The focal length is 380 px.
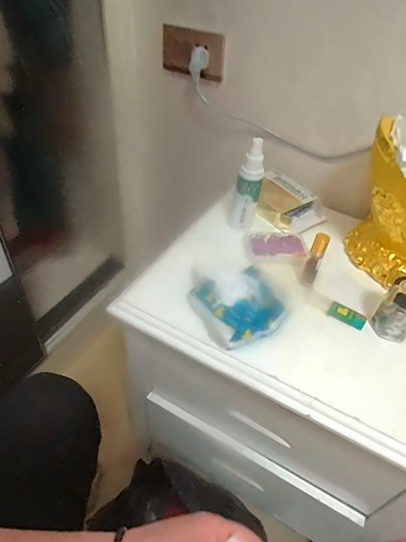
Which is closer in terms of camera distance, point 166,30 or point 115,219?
point 166,30

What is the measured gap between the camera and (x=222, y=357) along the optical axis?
1.498 ft

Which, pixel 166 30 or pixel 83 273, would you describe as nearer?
pixel 166 30

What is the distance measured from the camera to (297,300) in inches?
19.68

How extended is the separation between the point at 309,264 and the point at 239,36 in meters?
0.394

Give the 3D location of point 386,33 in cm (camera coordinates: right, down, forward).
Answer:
(25.7, -33.3, 53.8)

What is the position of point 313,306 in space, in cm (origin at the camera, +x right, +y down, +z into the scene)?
(14.6, 4.7, 49.9)

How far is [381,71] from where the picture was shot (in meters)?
0.567

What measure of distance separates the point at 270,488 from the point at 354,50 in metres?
0.824

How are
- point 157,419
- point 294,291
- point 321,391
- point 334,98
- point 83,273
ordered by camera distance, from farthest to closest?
point 83,273 > point 157,419 > point 334,98 > point 294,291 > point 321,391

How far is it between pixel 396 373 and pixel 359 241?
8.42 inches

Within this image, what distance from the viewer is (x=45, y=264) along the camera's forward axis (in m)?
1.032

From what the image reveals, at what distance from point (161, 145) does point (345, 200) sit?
485 mm

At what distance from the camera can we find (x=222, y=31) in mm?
618

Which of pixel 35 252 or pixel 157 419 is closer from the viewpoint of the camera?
pixel 157 419

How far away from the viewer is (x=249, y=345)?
0.459 m

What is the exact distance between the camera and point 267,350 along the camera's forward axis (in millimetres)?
463

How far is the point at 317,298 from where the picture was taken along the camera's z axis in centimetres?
50.9

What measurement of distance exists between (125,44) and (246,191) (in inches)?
15.20

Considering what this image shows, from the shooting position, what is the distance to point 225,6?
59.8 cm

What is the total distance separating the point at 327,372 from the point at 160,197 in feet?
2.458

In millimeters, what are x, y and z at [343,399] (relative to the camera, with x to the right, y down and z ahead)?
(166, 151, 444)

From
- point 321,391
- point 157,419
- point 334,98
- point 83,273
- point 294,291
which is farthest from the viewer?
point 83,273
